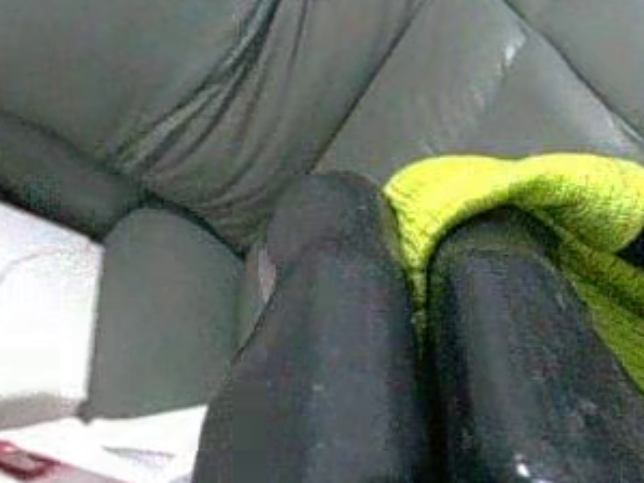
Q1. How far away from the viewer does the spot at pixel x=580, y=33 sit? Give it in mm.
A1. Roughly 712 millimeters from the viewpoint.

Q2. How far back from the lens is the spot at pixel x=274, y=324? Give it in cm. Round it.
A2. 7 centimeters.

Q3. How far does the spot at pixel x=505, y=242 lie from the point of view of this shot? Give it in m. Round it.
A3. Depth: 0.08 meters.

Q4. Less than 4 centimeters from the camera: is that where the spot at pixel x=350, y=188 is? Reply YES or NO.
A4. NO.

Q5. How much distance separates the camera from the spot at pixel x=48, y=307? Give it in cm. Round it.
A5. Approximately 109 centimeters.

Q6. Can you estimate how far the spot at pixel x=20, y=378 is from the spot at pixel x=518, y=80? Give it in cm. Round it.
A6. Close to 62 centimeters.

